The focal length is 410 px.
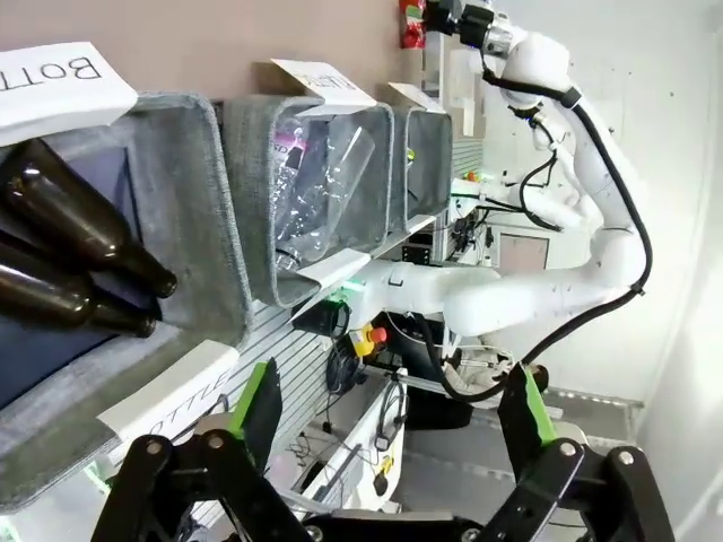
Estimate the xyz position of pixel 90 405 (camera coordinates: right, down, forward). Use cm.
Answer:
(-20.2, 9.7, 26.1)

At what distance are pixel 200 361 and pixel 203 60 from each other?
0.291 m

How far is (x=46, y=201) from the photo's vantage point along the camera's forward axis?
21.5cm

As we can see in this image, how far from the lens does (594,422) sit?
8.462ft

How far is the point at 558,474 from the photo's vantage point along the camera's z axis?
0.267 feet

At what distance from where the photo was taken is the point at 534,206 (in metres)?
1.593

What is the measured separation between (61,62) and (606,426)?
3.381 m

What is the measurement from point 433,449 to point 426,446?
0.053 m

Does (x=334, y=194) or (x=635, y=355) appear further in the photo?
(x=635, y=355)

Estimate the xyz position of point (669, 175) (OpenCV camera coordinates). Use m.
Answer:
(2.057, -0.678, 2.039)

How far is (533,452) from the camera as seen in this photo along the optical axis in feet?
0.328

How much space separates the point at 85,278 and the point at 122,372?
0.289ft

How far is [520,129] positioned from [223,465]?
8.490 feet

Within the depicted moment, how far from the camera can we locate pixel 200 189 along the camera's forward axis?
313 millimetres

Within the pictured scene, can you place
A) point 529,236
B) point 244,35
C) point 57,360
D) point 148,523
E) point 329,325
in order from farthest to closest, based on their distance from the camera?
point 529,236
point 329,325
point 244,35
point 57,360
point 148,523

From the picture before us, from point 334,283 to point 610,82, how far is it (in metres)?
2.604

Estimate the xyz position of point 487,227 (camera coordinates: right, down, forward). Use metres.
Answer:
(0.745, -0.290, 2.176)

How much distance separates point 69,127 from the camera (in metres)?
0.202

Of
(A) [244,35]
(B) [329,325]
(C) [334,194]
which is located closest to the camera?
(A) [244,35]

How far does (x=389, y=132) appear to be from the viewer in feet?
1.864

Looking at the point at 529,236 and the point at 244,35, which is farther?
the point at 529,236

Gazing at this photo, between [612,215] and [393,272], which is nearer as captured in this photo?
[612,215]

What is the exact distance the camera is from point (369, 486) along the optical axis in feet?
3.448
